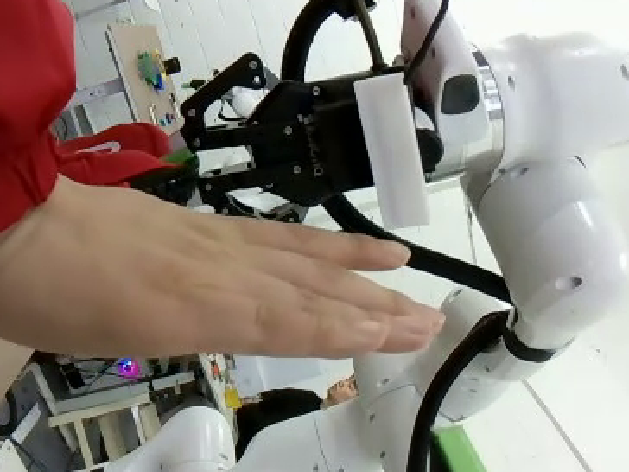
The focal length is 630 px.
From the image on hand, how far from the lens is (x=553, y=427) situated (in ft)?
11.220

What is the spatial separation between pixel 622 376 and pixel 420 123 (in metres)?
3.918

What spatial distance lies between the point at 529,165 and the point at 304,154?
0.157 metres

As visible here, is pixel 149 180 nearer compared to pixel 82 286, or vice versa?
pixel 82 286

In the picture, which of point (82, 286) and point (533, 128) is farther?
point (533, 128)

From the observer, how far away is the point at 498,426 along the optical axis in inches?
141.68

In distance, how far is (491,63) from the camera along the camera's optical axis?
14.80 inches

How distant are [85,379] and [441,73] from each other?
282.0 centimetres

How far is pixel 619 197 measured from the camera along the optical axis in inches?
166.75

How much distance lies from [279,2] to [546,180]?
3536 millimetres

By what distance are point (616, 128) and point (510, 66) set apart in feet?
0.302

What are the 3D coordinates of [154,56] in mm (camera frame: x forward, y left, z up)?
(2663, 693, 809)

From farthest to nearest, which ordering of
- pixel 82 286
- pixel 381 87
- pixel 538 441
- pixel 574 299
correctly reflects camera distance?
pixel 538 441 → pixel 574 299 → pixel 381 87 → pixel 82 286

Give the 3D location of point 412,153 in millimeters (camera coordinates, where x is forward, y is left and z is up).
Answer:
(302, -48, 40)

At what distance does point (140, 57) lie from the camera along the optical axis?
241.3 centimetres

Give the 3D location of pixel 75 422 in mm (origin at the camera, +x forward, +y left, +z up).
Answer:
(2666, 1098, -858)

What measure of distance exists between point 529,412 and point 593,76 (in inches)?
143.04

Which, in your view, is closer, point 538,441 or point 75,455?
point 75,455

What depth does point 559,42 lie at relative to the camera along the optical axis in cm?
38.2

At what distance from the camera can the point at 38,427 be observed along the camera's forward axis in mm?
2506

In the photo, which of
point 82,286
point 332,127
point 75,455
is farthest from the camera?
point 75,455

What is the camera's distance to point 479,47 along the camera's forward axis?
385 mm

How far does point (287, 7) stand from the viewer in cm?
366.5
